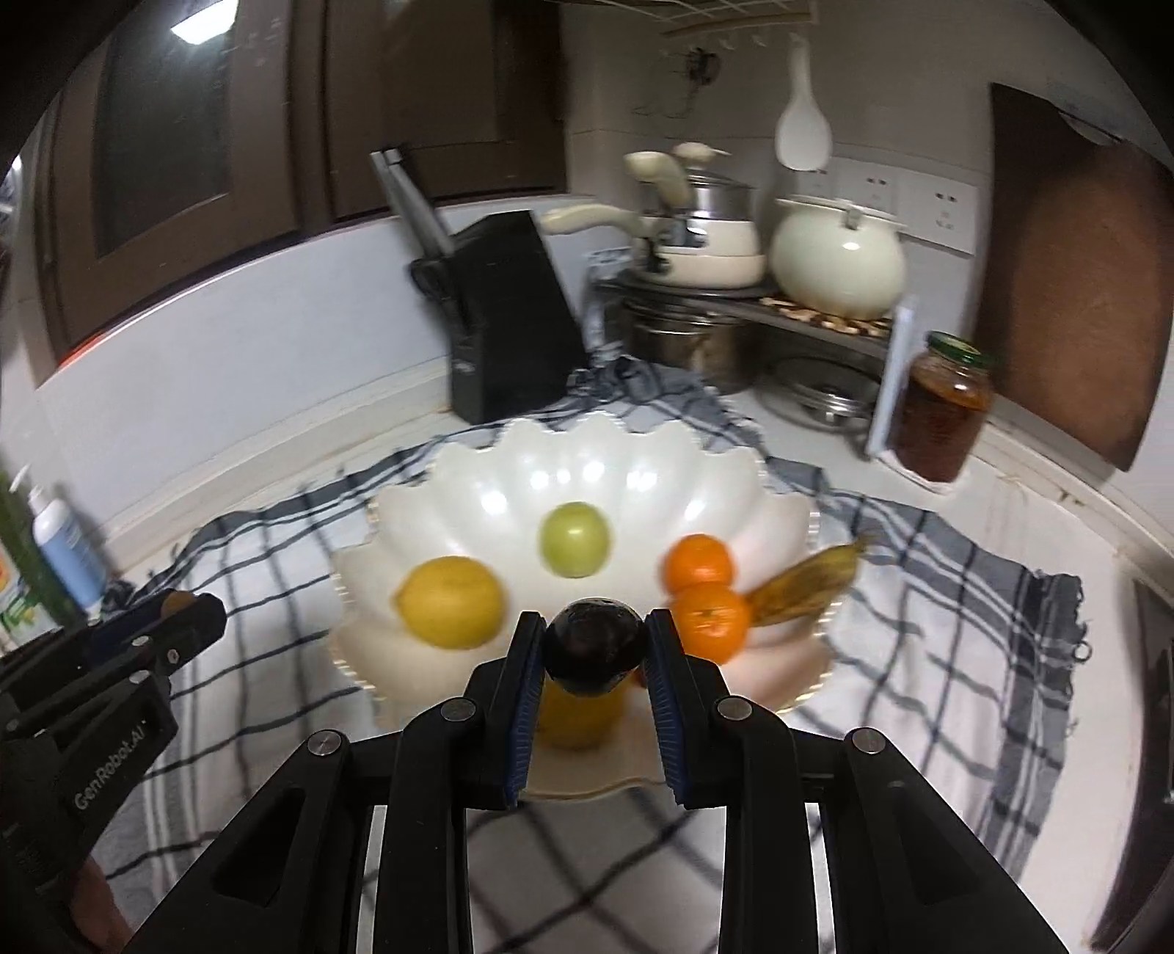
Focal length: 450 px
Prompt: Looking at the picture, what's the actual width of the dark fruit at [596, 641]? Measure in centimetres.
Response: Roughly 2.7 centimetres.

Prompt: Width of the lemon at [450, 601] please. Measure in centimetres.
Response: The lemon at [450, 601]: about 5.6 centimetres.

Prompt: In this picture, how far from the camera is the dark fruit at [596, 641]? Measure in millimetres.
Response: The dark fruit at [596, 641] sits about 112 millimetres away.

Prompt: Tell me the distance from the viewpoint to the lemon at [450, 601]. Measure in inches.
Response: It's about 8.9 inches away.

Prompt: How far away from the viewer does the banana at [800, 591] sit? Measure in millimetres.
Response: 194 millimetres from the camera.

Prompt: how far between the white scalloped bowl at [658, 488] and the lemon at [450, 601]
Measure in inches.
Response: I get 7.1 inches.

